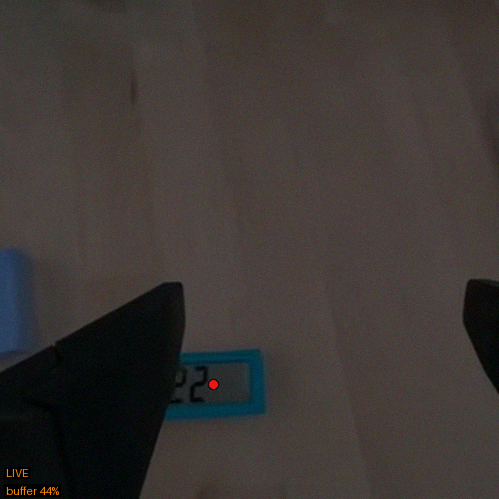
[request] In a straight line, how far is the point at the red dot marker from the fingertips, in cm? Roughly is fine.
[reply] The gap is 19 cm.
